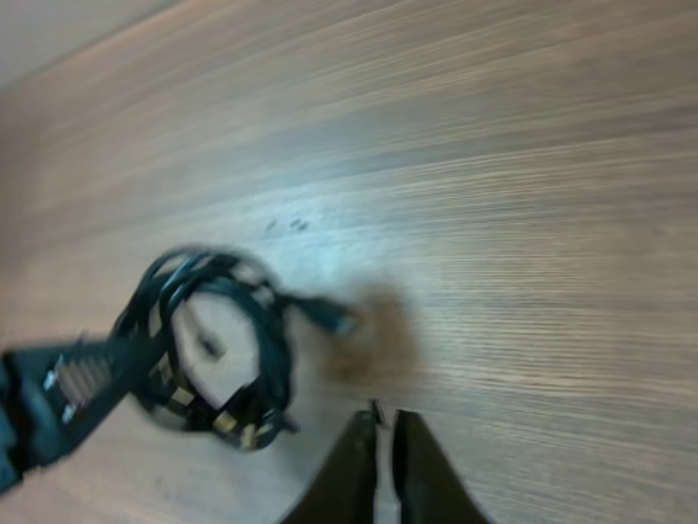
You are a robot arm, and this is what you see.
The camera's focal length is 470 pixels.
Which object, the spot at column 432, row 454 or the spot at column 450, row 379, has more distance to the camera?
The spot at column 450, row 379.

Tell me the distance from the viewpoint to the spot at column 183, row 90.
Approx. 49.8 cm.

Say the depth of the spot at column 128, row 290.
Approx. 50.7 cm.

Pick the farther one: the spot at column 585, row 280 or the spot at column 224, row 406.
The spot at column 224, row 406.

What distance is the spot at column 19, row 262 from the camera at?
Approx. 64.6 cm.

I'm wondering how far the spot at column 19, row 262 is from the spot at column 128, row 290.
Approx. 24.5 cm.

